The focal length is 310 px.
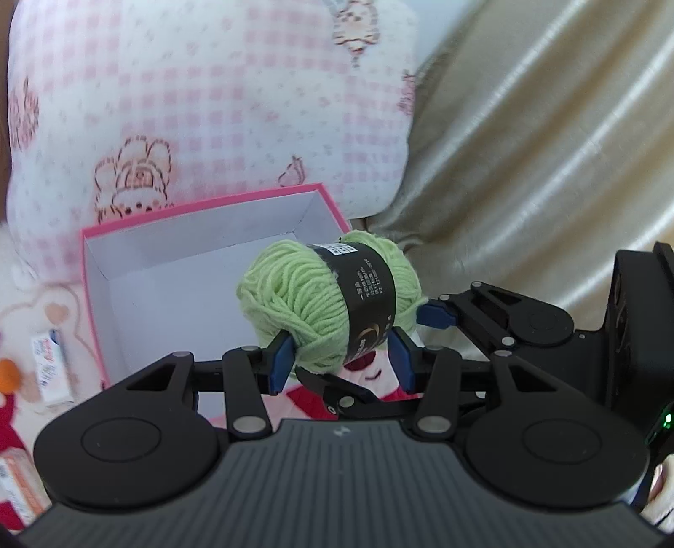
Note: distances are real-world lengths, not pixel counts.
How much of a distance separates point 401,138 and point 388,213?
1.106 feet

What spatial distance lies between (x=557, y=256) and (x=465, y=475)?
57.0 cm

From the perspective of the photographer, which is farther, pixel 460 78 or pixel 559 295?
pixel 460 78

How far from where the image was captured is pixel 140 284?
330 mm

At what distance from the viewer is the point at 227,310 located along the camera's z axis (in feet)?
1.203

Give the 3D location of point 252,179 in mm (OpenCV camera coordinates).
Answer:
(-109, -101, 375)

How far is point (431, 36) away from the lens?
561mm

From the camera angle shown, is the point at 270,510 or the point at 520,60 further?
the point at 520,60

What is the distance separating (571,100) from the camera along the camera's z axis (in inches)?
16.29

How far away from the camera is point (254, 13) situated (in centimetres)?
26.8

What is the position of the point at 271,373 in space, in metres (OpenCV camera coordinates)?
(-0.023, 0.039, 0.102)

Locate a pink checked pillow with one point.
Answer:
[211,105]

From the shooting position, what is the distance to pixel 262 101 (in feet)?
1.103

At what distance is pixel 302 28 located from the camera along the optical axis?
1.010 ft

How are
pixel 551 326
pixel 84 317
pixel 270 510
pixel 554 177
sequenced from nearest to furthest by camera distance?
pixel 270 510 < pixel 551 326 < pixel 84 317 < pixel 554 177

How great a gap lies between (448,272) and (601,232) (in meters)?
0.354

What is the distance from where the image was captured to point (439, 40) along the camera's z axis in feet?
1.887

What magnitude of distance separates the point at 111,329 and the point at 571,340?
0.395m

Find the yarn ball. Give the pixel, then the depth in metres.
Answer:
(328,303), 0.144 metres

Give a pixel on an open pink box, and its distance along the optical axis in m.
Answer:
(94,269), 0.256 m
